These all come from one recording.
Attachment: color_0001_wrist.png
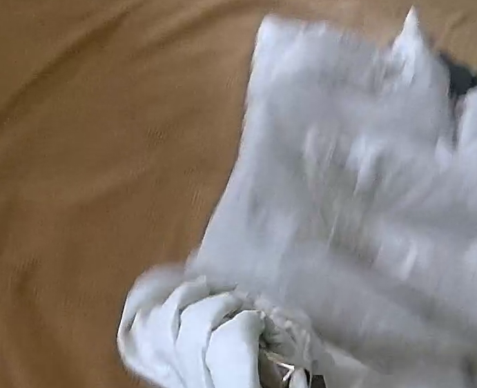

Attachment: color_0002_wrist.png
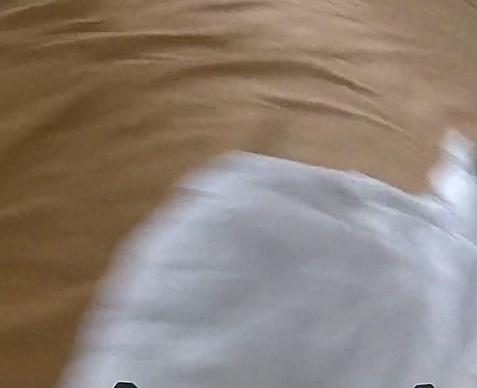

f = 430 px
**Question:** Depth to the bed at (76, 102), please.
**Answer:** 35 cm.

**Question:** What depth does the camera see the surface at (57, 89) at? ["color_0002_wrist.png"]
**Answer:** 35 cm.

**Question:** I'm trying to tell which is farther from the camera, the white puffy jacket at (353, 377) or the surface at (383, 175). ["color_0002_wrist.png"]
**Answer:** The surface at (383, 175).

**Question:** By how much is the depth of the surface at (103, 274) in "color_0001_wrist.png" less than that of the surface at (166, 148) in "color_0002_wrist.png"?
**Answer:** 9 cm.

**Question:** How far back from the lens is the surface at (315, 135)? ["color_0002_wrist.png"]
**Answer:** 40 cm.

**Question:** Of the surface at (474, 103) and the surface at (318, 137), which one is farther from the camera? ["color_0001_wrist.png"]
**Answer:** The surface at (474, 103).

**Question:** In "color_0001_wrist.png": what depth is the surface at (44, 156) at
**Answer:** 30 cm.

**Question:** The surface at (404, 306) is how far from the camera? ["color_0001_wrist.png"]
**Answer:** 27 cm.

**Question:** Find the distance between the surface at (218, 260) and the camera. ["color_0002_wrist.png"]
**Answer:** 22 cm.

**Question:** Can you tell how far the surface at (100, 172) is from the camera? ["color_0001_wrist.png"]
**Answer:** 31 cm.

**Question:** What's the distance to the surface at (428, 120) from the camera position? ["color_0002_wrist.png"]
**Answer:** 48 cm.

